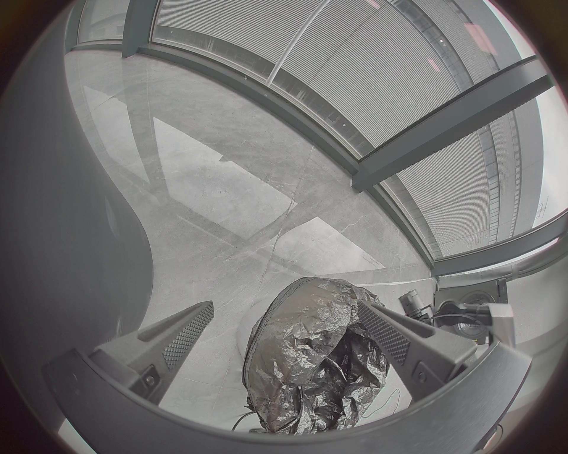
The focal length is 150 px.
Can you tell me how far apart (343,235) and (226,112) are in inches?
25.38

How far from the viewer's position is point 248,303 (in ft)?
1.111

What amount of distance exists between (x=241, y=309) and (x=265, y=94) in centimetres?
80.1

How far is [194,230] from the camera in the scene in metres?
0.324

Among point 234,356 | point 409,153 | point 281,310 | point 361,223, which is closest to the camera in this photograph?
point 281,310

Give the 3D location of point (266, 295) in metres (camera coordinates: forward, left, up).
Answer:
(0.366, 0.044, -0.170)

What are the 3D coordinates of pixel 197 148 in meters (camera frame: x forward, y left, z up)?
(0.376, 0.249, 0.228)

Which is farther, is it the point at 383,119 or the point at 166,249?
the point at 383,119

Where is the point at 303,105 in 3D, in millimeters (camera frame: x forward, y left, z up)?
(599, -89, 571)

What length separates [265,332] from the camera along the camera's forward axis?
155 millimetres

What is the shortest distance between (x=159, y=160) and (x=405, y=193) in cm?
116.8

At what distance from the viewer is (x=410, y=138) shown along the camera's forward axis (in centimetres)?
46.9

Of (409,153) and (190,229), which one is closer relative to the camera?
(190,229)

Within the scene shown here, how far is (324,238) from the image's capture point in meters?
0.516

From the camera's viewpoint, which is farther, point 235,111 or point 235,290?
point 235,111

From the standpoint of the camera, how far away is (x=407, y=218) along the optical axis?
2.958ft

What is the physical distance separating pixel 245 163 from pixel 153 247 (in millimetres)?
342

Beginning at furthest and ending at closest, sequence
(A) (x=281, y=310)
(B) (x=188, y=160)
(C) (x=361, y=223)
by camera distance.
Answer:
(C) (x=361, y=223) → (B) (x=188, y=160) → (A) (x=281, y=310)

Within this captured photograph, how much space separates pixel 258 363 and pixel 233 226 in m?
0.304

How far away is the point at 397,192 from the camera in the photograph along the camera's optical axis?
79.6 cm

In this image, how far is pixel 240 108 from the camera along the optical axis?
50.2 cm

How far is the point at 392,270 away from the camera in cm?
71.3

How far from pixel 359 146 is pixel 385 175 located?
21.4 centimetres
